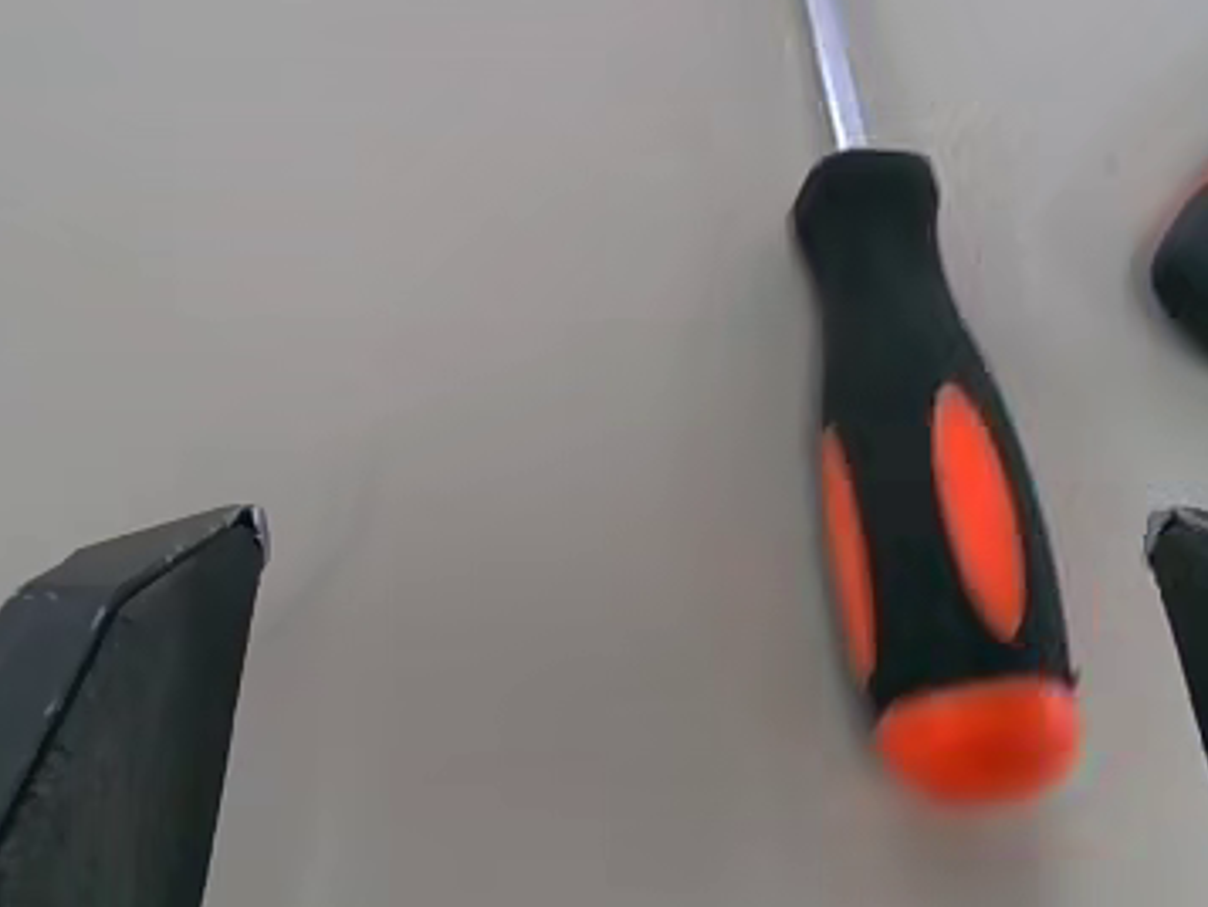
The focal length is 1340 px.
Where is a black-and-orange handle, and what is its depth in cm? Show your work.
Position in the image: (932, 516)
Edge pixels: (824, 492), (1024, 459)
Apparent size = sqrt((1024 - 824)**2 + (492 - 459)**2) = 203 px
Real size ~ 2.3 cm
Depth = focal length * real size / apparent size = 1340 * 2.3 / 203 = 15.2 cm
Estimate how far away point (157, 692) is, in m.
0.08
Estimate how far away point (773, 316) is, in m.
0.17
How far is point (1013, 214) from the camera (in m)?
0.19
